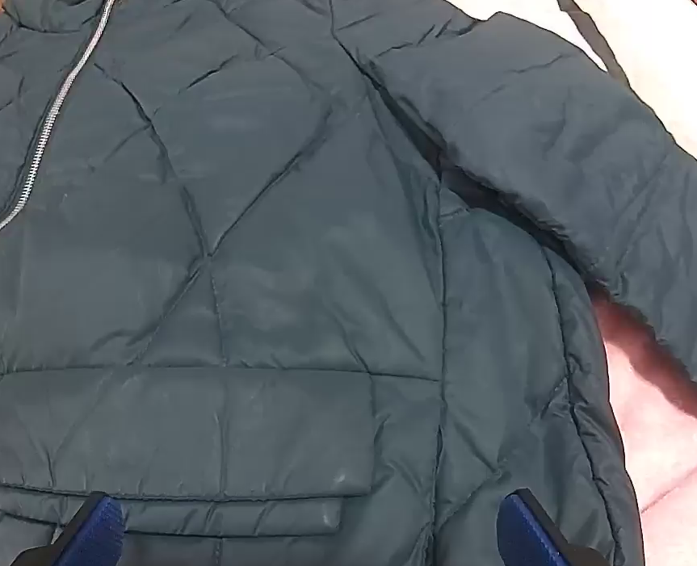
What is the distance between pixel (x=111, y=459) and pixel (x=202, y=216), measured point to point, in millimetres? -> Roughly 107 mm.
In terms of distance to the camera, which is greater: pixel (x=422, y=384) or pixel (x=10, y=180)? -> Pixel (x=10, y=180) sits farther back.
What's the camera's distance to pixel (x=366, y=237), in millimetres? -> Estimated at 205 mm.
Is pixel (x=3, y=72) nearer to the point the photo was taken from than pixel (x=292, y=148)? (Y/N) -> N
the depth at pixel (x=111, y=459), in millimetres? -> The depth is 147 mm.
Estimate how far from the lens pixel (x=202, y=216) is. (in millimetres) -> It's about 207 mm away.
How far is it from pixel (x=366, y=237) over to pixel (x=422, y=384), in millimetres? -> Roughly 64 mm in a straight line.
